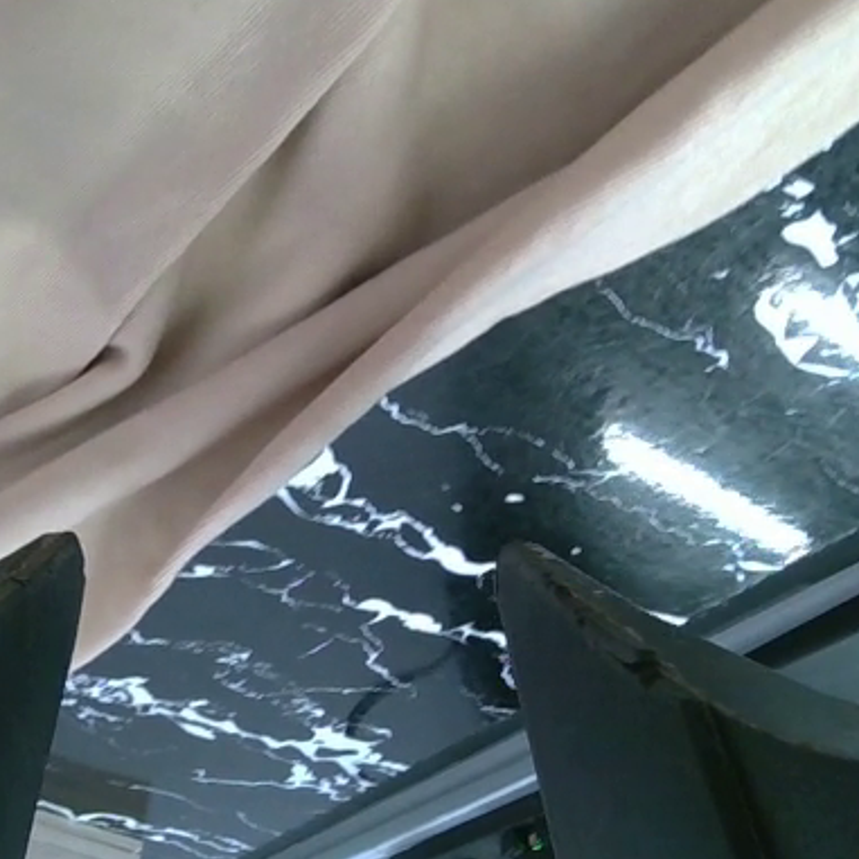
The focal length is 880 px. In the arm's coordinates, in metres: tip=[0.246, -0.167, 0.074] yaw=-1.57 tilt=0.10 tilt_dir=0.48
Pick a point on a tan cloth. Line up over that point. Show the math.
Tan cloth: pixel (10, 219)
Spot straight below the gripper: (303, 372)
Offset right in the image ≈ -0.061 m
Offset up in the image ≈ 0.025 m
Image right, in the arm's axes = (cos(yaw), sin(yaw)) = (cos(-1.57), sin(-1.57)) = (0.001, -1.000)
Image up, in the arm's axes = (-sin(yaw), cos(yaw)) = (1.000, 0.001)
Move = offset right × image right + offset up × image up = -0.061 × (0.001, -1.000) + 0.025 × (1.000, 0.001) = (0.025, 0.061) m
New position = tip + move = (0.246, -0.167) + (0.025, 0.061) = (0.271, -0.106) m
Length of the move = √(0.025² + 0.061²) = 0.066 m
Lined up before moving (within 0.02 m)? 0.066 ≥ 0.02, so no
